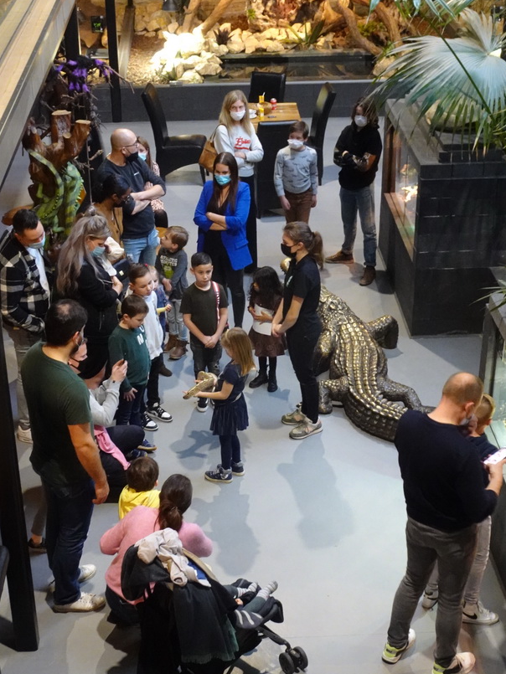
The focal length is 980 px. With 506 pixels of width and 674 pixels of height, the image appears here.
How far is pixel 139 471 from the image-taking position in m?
4.41

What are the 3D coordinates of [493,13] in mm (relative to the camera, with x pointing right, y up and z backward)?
(1527, 2049, -6325)

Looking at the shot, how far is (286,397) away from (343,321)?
88cm

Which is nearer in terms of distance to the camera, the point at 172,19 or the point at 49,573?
the point at 49,573

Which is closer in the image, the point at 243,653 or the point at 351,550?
the point at 243,653

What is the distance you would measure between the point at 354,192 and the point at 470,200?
4.76 feet

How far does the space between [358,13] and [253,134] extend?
28.7 feet

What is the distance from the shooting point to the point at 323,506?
5.78 metres

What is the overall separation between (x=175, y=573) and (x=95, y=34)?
1338 centimetres

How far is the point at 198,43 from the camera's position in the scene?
582 inches

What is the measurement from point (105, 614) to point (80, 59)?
5289mm

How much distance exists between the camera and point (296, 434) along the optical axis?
6.47 meters

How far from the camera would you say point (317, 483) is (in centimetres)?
602

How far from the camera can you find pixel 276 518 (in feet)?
18.6

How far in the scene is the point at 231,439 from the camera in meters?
5.90

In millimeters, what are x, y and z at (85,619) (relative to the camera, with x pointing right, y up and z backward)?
(-842, -1415, -4856)

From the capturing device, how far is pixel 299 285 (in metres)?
5.93

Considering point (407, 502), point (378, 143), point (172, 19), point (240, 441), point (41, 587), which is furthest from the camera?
point (172, 19)

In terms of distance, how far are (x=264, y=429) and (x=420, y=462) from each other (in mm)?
2640

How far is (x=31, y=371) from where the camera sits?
435 cm

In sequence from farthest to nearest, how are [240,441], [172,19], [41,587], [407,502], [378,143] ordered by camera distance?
1. [172,19]
2. [378,143]
3. [240,441]
4. [41,587]
5. [407,502]

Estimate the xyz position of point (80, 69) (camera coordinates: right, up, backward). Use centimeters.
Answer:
(-144, 224, -828)

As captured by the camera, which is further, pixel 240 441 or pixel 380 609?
pixel 240 441
